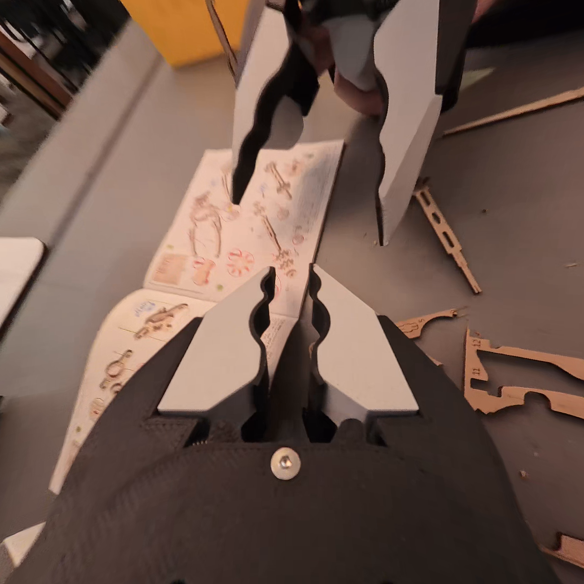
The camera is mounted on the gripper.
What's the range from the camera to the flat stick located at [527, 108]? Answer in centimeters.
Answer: Around 16.3 centimeters
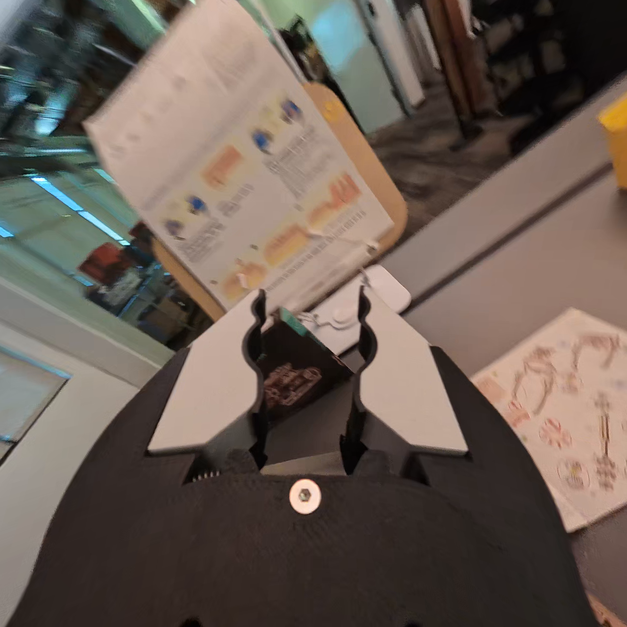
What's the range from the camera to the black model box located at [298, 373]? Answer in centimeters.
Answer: Around 40.2 centimeters
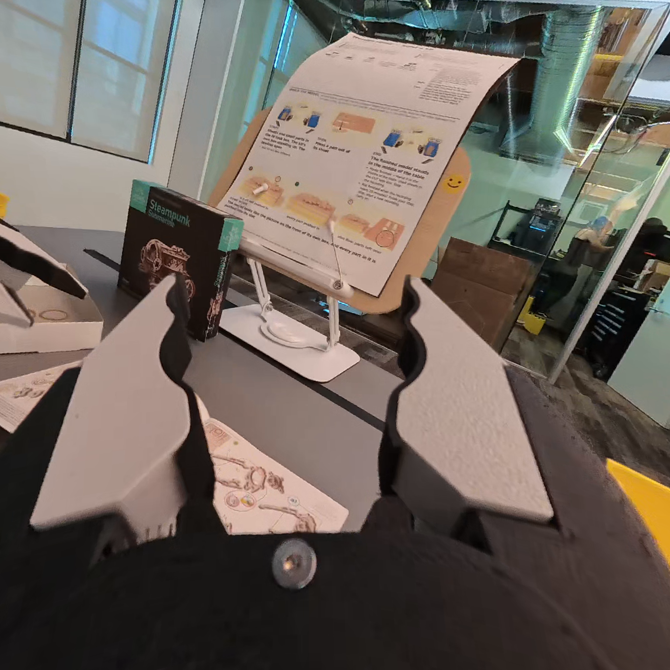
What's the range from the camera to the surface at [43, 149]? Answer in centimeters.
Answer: Around 237.1 centimeters
